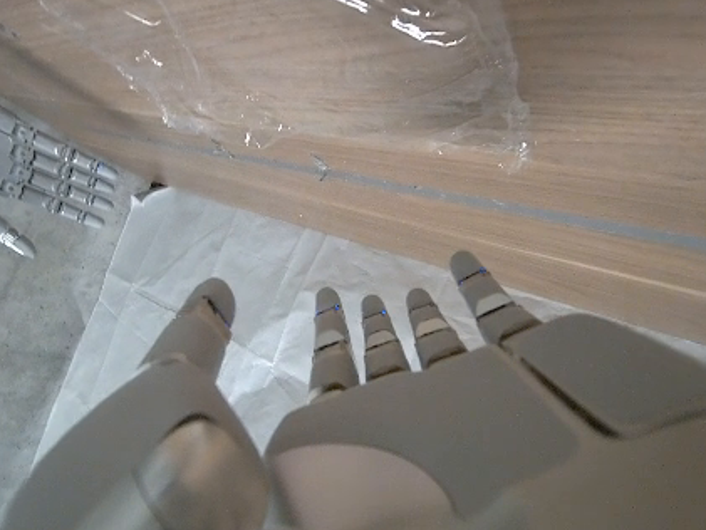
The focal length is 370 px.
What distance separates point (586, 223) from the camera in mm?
305

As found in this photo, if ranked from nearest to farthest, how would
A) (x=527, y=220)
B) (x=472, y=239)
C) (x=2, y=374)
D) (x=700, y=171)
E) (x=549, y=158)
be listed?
(x=700, y=171) < (x=549, y=158) < (x=527, y=220) < (x=472, y=239) < (x=2, y=374)

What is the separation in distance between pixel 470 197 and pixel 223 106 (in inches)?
9.50

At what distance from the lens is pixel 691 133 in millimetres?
190

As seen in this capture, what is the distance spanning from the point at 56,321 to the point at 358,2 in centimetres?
110.5

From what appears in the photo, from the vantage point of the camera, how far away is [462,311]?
558 millimetres

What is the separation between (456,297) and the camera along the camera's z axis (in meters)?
0.568

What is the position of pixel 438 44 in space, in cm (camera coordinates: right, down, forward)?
(4.1, -9.9, 19.2)

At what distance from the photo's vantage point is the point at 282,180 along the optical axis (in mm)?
509

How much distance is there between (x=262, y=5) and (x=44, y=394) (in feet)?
3.804

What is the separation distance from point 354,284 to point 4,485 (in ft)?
3.541

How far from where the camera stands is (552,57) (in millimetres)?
177

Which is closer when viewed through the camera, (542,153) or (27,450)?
(542,153)

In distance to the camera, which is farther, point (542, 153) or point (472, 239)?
point (472, 239)

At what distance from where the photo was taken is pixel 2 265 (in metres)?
0.801

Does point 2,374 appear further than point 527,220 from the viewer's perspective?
Yes

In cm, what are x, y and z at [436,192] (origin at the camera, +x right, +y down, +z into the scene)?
(7.5, -6.1, 35.4)

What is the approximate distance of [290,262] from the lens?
2.352 feet

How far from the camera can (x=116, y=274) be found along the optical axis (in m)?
0.948

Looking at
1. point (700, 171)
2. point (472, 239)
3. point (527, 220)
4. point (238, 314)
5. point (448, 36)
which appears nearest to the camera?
point (448, 36)

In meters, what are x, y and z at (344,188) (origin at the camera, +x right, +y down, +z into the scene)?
(-0.012, -0.081, 0.441)

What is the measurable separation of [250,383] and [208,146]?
387 millimetres

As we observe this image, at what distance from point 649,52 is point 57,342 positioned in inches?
48.19
